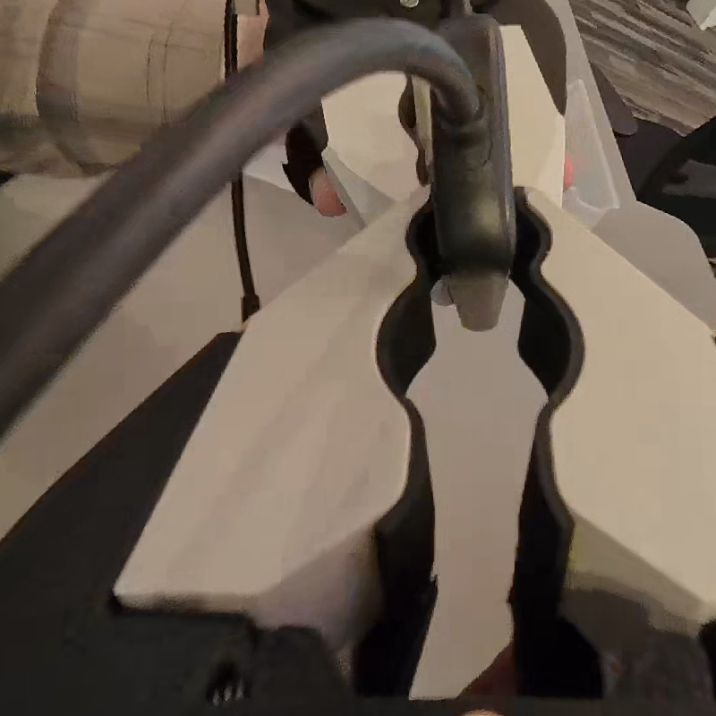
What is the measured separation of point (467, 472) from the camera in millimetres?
432

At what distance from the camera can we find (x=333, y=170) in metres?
0.20

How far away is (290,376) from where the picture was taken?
0.09 meters

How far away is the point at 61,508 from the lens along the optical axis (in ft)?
0.26

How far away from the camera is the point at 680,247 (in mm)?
716
